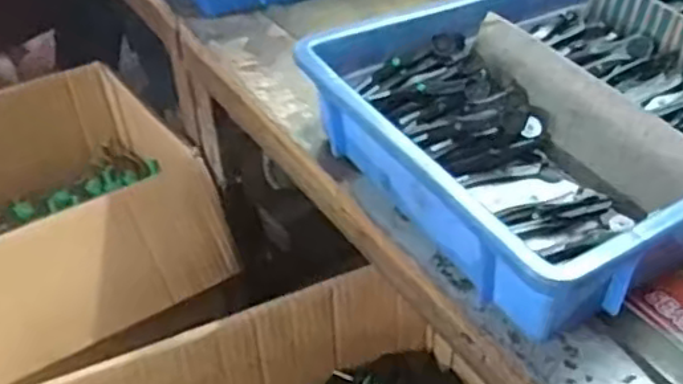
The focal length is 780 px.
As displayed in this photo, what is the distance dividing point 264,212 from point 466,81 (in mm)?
885

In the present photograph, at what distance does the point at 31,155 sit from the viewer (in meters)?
1.043

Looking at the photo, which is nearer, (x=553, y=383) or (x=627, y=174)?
(x=553, y=383)

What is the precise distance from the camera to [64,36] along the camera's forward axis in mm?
1356

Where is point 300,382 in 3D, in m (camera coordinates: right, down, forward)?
(-0.037, 0.181, 0.749)

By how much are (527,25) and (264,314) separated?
341 mm

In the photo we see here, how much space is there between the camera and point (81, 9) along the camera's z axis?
135.1cm

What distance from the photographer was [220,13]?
781 millimetres

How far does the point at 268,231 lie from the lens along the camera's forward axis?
4.614ft

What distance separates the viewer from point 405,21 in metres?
0.608

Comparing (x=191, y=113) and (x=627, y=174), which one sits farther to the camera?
(x=191, y=113)

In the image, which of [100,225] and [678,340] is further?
[100,225]

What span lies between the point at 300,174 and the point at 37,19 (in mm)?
876

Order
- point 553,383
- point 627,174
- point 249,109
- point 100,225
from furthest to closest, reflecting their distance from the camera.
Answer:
point 100,225, point 249,109, point 627,174, point 553,383

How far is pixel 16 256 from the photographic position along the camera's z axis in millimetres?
787

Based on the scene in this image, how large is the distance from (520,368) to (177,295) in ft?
1.542

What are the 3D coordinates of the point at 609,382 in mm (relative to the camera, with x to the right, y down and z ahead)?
(158, 113, 438)

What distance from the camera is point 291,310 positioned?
0.687 metres

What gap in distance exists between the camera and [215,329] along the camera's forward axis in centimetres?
65.9

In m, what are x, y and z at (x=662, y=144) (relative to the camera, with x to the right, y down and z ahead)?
(0.222, -0.033, 0.512)

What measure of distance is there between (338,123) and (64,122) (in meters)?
0.569

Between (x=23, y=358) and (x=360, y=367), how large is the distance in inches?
12.51

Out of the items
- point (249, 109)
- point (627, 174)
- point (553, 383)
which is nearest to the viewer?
point (553, 383)
